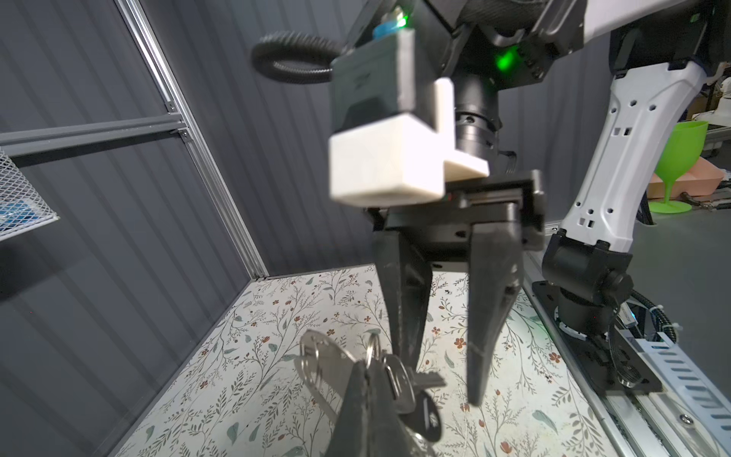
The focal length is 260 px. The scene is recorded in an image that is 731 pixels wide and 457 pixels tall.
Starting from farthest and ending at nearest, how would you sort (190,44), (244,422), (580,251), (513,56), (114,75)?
(190,44), (114,75), (244,422), (580,251), (513,56)

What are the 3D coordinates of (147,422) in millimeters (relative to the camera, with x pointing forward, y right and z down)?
(456, -390, 322)

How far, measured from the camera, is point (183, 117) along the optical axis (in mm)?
651

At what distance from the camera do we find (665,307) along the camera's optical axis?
1.287ft

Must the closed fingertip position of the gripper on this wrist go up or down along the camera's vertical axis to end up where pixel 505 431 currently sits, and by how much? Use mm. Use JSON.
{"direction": "down", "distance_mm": 181}

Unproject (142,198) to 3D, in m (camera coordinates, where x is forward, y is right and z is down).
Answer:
(0.555, -0.483, -0.060)

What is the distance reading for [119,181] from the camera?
51.8 cm

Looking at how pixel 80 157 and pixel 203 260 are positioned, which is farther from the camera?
pixel 203 260

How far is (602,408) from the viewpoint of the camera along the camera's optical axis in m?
0.31

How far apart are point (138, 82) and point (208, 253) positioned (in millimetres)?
398

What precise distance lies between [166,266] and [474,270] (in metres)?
0.69

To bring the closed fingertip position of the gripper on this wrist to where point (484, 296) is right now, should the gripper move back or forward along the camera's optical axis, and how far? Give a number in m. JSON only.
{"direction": "forward", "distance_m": 0.027}

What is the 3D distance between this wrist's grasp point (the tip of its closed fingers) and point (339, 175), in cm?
6.8

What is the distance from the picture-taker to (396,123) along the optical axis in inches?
2.72

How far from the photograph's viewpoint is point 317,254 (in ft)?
2.64

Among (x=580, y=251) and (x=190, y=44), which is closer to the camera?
(x=580, y=251)

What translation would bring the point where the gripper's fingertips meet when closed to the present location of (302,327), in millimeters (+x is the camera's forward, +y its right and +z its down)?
(467, -137, 151)

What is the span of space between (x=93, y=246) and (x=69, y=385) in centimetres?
21.2

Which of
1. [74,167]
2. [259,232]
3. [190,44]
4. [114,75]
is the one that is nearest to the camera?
[74,167]

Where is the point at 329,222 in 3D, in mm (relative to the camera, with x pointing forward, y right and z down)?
(747, -105, -16)

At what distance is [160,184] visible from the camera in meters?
0.60

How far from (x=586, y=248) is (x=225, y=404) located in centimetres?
59.7

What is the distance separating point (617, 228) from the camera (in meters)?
0.30

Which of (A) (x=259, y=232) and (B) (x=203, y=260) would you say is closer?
(B) (x=203, y=260)

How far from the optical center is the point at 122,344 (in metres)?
0.48

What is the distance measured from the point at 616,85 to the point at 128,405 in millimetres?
895

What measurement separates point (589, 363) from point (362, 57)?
18.07 inches
